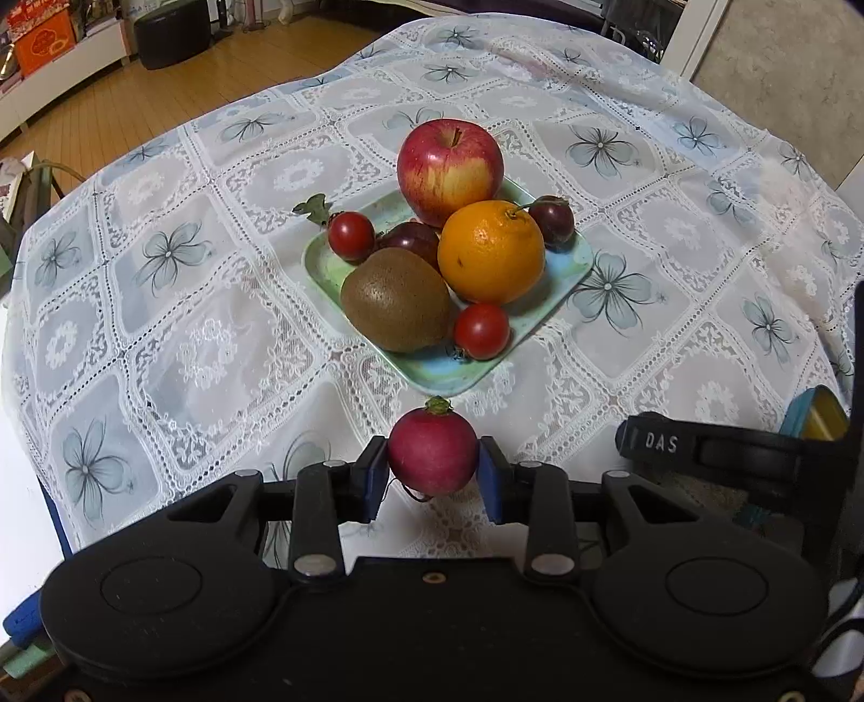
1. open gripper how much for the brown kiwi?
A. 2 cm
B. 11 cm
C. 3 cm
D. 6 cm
D
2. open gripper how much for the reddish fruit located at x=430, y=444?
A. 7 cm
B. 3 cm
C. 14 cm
B
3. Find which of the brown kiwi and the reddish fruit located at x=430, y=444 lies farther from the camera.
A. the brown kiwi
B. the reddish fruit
A
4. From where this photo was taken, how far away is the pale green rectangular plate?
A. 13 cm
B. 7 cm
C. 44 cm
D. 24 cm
D
